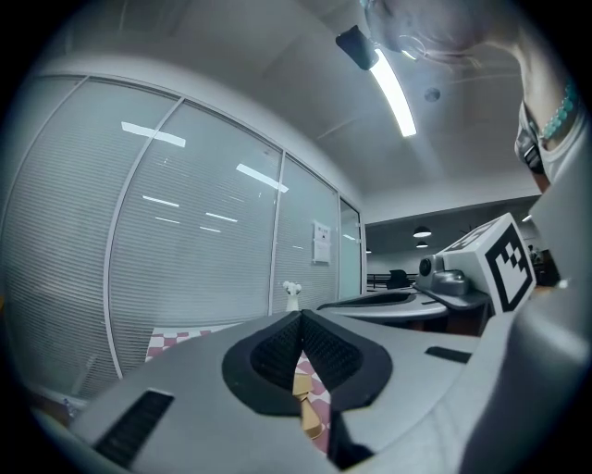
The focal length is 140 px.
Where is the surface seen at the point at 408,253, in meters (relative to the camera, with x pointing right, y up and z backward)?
(3.849, -0.505, -4.144)

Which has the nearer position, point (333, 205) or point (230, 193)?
point (230, 193)

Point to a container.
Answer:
[307, 408]

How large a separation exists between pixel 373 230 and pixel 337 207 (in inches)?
133.54

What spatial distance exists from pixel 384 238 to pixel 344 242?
11.078ft

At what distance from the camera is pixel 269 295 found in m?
1.045

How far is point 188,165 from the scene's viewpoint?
0.723m

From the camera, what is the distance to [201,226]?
2.534 feet

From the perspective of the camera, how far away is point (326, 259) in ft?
5.354

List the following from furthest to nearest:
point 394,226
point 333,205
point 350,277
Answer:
point 394,226 → point 350,277 → point 333,205

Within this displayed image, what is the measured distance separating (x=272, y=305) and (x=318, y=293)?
607mm

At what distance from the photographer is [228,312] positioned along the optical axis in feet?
2.683

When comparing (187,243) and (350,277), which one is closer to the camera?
(187,243)

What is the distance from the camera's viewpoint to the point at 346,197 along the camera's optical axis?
2246 mm

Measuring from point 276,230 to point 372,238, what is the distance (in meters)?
4.527

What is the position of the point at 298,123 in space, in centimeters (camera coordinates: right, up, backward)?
(-0.1, 156.9, -158.4)

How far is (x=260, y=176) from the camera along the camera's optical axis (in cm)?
112.3

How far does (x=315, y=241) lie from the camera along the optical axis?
1.532 meters
